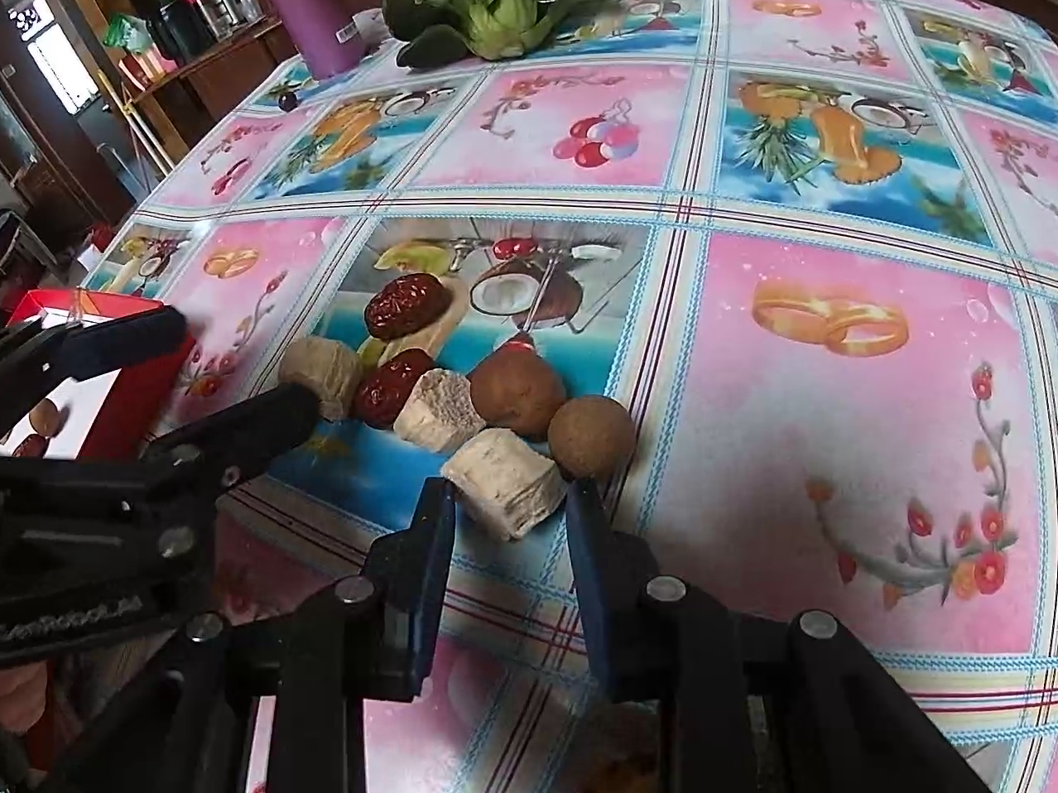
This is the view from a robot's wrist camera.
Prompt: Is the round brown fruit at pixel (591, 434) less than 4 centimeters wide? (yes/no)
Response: yes

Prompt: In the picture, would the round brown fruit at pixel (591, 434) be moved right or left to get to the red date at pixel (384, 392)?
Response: left

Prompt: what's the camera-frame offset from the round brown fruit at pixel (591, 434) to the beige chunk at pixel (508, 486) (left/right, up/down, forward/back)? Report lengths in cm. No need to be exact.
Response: left 2 / down 1 / back 0

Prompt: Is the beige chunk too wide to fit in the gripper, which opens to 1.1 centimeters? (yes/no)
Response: yes

